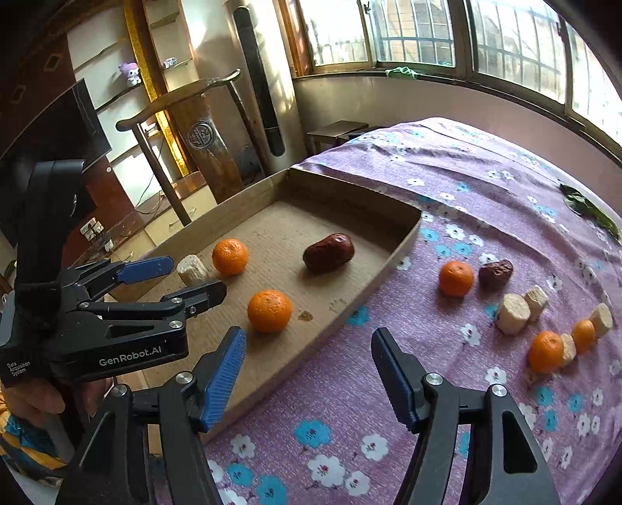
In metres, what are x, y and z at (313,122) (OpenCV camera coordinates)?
(0.054, -1.243, 1.771)

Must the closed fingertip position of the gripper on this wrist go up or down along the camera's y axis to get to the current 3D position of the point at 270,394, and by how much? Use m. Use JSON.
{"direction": "down", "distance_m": 0.060}

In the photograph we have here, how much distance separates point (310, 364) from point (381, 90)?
160.6 cm

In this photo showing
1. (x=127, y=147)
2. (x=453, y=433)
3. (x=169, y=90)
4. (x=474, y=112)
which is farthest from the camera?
(x=127, y=147)

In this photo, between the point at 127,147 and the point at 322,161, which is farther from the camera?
the point at 127,147

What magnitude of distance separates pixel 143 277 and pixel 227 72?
6.709 ft

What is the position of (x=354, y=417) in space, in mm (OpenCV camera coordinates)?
(33, 104, 140)

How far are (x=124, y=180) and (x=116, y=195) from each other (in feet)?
0.480

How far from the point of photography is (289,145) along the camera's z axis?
1770 millimetres

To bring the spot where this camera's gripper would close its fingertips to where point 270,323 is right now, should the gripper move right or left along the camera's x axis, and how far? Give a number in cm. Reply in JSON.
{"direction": "left", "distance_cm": 3.0}

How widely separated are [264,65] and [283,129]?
56.8cm

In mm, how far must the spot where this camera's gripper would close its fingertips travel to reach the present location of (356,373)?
64

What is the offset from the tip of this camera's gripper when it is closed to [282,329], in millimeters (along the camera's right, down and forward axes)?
(-21, 12, 56)

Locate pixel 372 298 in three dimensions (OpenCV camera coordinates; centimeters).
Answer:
(5.7, 2.7, 20.4)

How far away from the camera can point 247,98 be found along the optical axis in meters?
1.492

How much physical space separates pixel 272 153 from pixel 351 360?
1.969 m

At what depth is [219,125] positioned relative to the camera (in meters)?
1.594

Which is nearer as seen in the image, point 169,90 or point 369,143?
point 369,143

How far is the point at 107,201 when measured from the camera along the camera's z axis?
136.5cm

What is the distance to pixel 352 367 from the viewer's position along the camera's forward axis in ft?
0.544

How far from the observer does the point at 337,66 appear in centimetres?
135.4

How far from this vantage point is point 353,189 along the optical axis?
0.267 meters

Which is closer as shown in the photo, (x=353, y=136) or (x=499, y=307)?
(x=499, y=307)

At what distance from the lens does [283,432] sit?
0.140 m

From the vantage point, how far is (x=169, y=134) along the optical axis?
1452 millimetres

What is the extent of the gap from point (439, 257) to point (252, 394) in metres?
0.211

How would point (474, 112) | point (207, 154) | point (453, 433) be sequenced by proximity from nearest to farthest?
point (453, 433)
point (207, 154)
point (474, 112)
